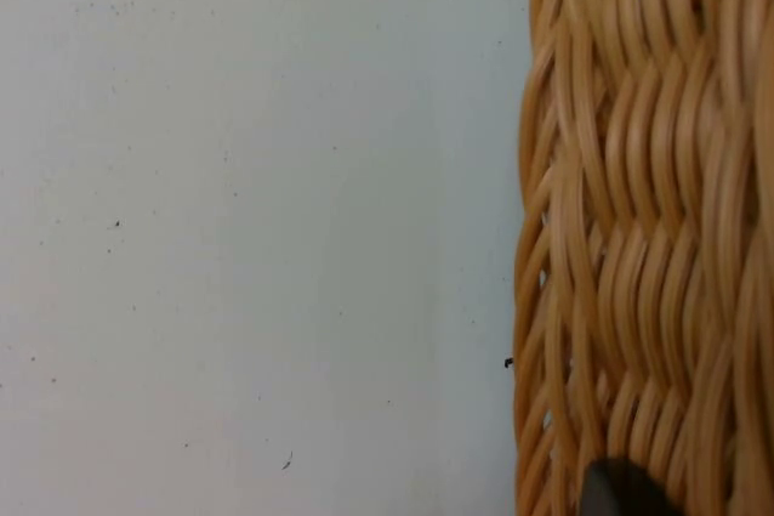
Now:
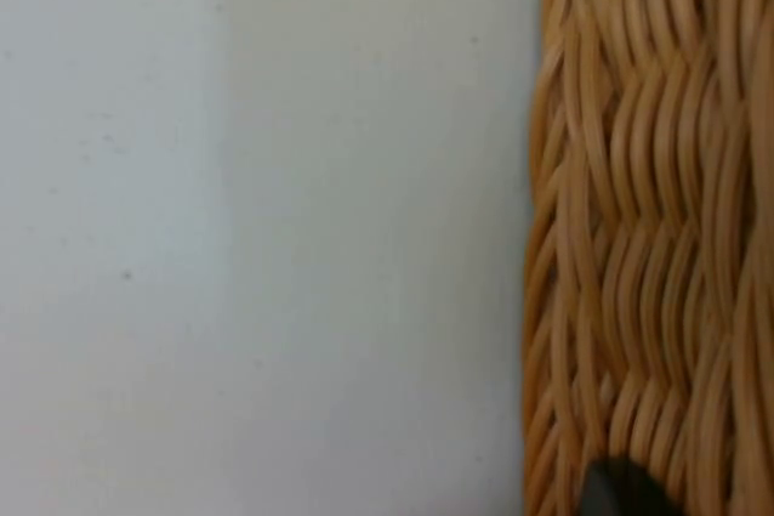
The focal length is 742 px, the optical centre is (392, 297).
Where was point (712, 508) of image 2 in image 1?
on the gripper
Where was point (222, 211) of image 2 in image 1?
[377, 121]
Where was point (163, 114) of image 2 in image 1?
[351, 71]
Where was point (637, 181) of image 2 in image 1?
moved
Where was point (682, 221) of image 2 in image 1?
moved
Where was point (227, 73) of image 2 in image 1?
[379, 52]
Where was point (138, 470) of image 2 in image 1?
[341, 246]
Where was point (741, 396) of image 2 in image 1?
moved
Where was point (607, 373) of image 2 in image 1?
moved
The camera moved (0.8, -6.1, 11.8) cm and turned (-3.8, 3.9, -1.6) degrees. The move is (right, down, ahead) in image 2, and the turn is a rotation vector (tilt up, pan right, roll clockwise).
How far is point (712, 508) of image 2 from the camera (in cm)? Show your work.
Match in image 1: it moves with the camera, so can't triangulate
Estimated depth ≈ 9.5 cm
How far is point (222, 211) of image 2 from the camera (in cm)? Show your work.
Match in image 1: (377, 121)
Lens distortion: small
With the camera's turn undone = (377, 121) rotated by (3.8, -3.9, 1.6) degrees = (331, 66)
Parallax in y = 66 − 211 = -145 px
Pixels from centre = 66 − 297 = -231 px
Depth = (focal length × move down − pixels from centre × move ahead) / parallax = (742 × (-6.1) − (-231) × 11.8) / (-145) = (-4526.2 − (-2725.8)) / (-145) = -1800.4 / (-145) = 12.4 cm
